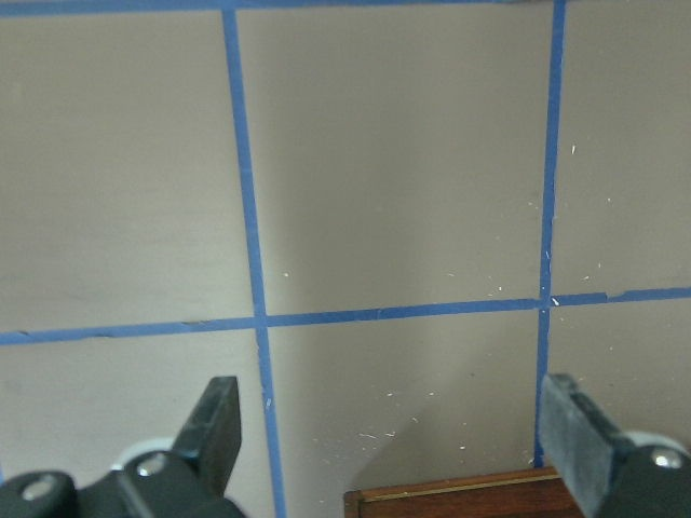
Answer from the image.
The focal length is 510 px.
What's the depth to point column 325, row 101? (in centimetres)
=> 37.6
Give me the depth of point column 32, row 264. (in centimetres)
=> 38.9
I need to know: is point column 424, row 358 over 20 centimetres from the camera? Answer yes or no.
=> Yes
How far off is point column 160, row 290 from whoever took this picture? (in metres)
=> 0.401
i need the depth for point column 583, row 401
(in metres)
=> 0.122
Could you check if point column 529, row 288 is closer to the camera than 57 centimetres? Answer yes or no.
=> Yes
